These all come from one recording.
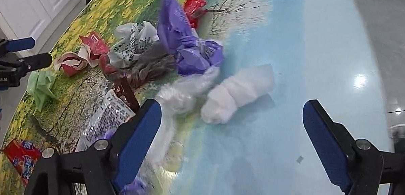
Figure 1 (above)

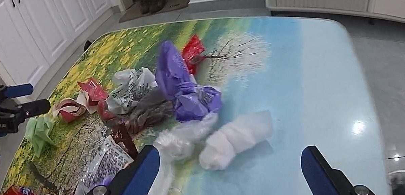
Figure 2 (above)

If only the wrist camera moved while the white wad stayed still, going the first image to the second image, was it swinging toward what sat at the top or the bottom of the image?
The top
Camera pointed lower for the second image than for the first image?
No
